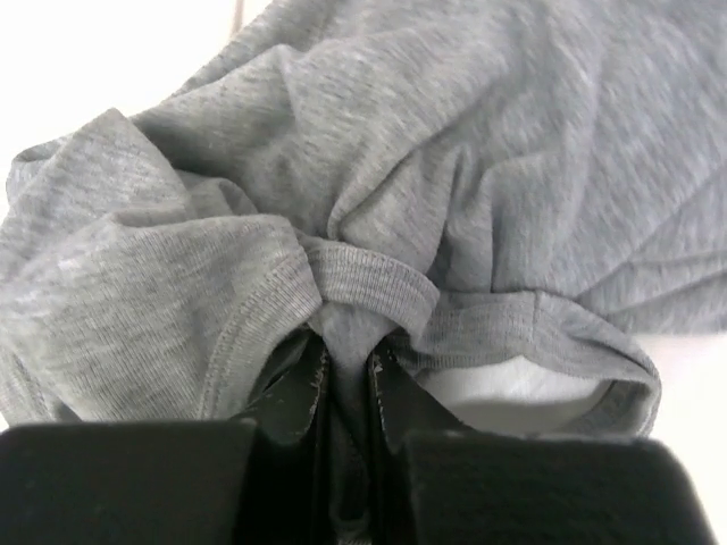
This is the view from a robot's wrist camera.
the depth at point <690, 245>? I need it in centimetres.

12.8 cm.

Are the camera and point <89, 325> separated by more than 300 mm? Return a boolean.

False

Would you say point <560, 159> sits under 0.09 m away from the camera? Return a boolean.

False

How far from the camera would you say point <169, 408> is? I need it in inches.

4.1 in.

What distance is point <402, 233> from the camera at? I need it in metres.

0.123 m.

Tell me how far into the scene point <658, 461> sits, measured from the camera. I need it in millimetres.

33 mm.

